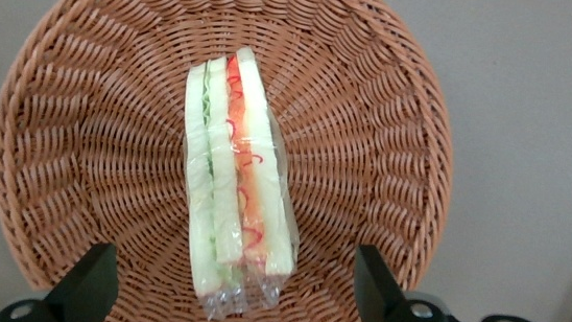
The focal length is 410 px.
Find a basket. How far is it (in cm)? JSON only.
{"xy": [78, 127], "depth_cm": 29.4}
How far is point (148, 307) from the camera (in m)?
0.29
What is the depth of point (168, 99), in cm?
29.1
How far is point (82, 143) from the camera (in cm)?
29.9
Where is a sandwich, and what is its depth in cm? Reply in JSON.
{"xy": [233, 309], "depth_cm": 20.0}
